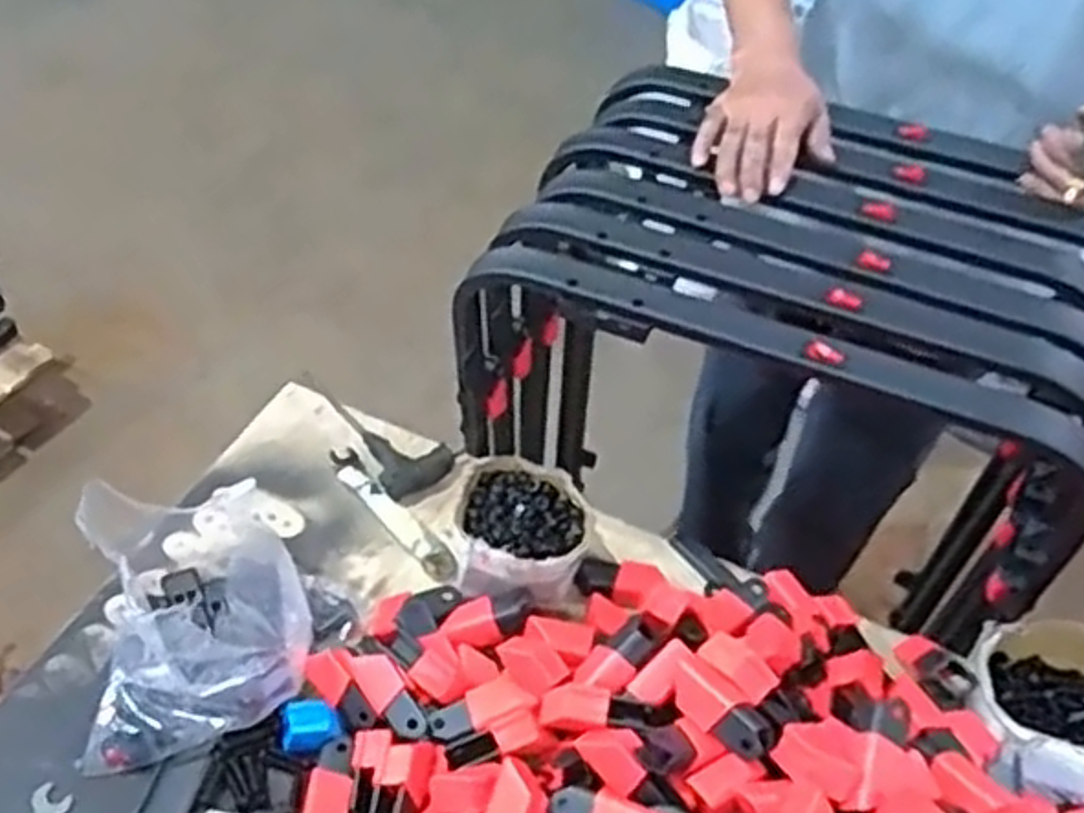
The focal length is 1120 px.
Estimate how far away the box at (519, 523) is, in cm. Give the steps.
Opposite edges: (519, 459), (519, 600)
Real size parallel to the image plane ~ 12.3 cm
Size in the image = 600 - 459 = 141 px
Depth = focal length * real size / size in the image = 1120 * 12.3 / 141 = 97.7 cm
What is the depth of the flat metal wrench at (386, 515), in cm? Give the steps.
Opposite edges: (332, 455), (452, 576)
Real size parallel to the image plane ~ 15.7 cm
Size in the image = sqrt((452 - 332)**2 + (576 - 455)**2) = 170 px
Depth = focal length * real size / size in the image = 1120 * 15.7 / 170 = 103.4 cm
